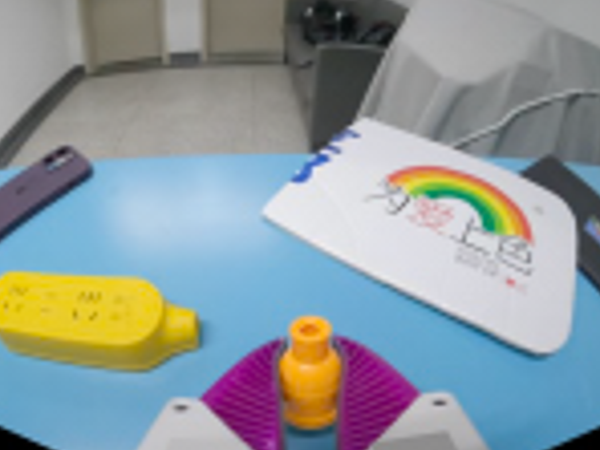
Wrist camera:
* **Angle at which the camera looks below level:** 44 deg
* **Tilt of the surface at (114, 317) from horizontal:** 1 deg
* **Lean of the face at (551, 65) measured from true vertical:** 26 deg
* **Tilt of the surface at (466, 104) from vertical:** 0 deg
